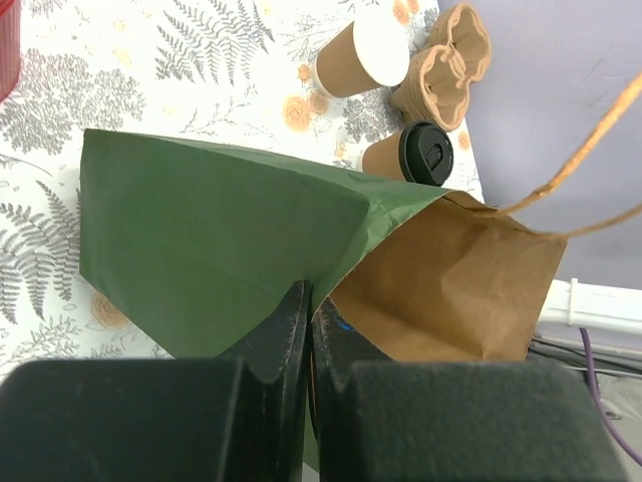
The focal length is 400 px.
What's the range from the camera to the paper cup near x=366, y=57 in millimeters? Roughly is fine. Format: JSON
=> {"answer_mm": 422}
Please tell me how long the paper cup near x=366, y=57 is. Answer in millimeters. Roughly is fine. Format: JSON
=> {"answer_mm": 114}
Hey, how wide's the paper cup near x=366, y=57 in millimeters? Roughly is fine. Format: JSON
=> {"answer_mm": 73}
